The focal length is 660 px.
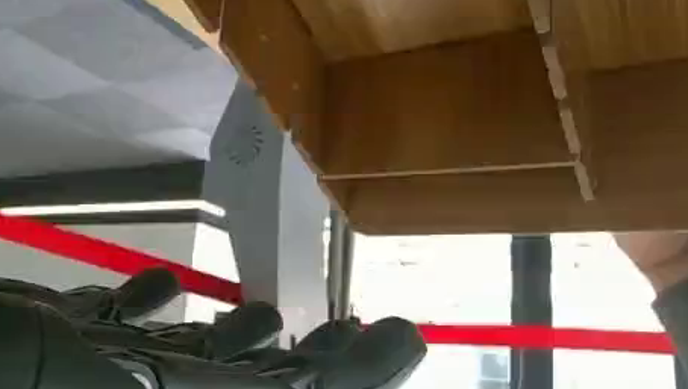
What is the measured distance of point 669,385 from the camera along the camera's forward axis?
3.210 metres

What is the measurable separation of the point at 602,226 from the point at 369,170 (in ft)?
0.276

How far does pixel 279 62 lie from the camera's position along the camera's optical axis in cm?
24.8

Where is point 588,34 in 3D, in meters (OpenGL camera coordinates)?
(0.086, 0.058, -0.245)

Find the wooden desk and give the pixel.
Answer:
(581,26)

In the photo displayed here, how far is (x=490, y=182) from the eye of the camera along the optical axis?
0.268m

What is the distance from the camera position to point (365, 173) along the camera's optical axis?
260 mm

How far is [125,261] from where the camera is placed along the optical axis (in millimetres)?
1047

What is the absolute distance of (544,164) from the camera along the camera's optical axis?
0.230 meters

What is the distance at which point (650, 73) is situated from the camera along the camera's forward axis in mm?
251

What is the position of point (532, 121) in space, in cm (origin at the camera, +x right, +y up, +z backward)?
(6.5, 2.6, -23.8)

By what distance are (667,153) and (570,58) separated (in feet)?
0.173

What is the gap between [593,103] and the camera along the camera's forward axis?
25.6 cm

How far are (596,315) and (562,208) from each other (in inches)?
140.25

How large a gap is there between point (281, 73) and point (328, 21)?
0.034 metres
